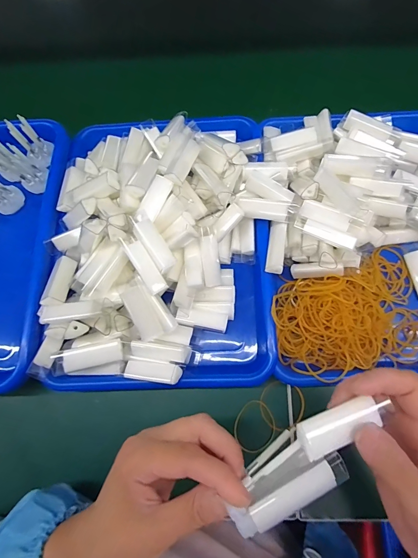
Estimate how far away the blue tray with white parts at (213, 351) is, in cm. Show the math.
Endpoints: (148, 123), (148, 389)
Real size ≈ 29.6 cm
Size in the image = 389 − 123 = 266 px
Focal length ≈ 320 px
Depth = focal length × real size / size in the image = 320 × 29.6 / 266 = 35.6 cm
